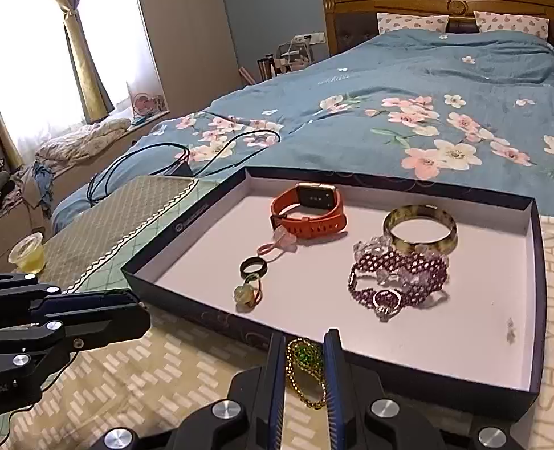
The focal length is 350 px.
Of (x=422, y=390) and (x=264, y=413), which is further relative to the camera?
(x=422, y=390)

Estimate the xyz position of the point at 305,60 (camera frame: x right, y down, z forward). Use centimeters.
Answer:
(19.1, -122.7, 240.3)

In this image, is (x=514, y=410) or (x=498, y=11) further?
(x=498, y=11)

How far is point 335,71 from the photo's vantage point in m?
1.369

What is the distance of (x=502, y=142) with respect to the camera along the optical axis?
1.961ft

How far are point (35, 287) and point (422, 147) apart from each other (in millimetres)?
555

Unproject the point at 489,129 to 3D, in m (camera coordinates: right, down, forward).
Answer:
(0.464, -0.224, 0.654)

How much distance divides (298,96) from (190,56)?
69.21 inches

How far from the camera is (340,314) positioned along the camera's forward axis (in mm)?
222

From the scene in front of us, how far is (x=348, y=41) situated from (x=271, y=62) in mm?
580

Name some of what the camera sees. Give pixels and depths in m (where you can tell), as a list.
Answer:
- purple bracelets (400,276)
- green pendant (304,357): 0.123 m

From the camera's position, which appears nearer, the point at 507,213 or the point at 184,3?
the point at 507,213

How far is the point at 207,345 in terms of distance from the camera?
8.85 inches

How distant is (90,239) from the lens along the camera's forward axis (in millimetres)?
401

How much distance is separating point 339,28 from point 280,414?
97.16 inches

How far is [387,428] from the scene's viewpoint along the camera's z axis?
67 millimetres

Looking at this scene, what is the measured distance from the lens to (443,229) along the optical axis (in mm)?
271

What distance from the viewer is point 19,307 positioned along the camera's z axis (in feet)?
0.479
